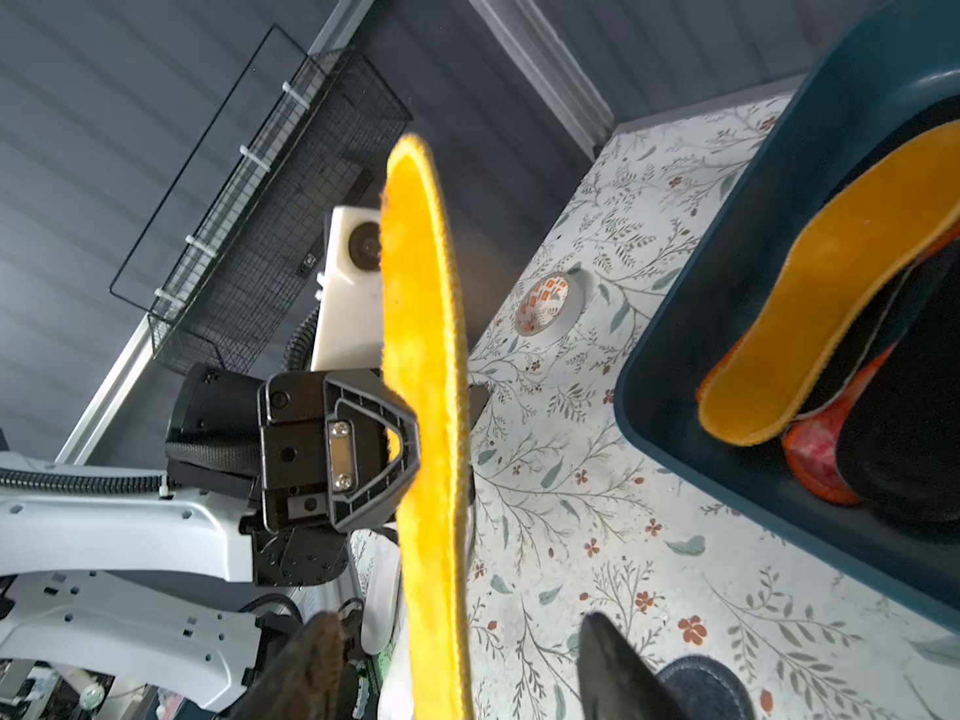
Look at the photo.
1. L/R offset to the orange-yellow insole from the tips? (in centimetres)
23.5 cm to the right
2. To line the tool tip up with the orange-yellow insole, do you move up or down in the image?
up
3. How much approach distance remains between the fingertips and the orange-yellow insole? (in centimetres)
20.6 cm
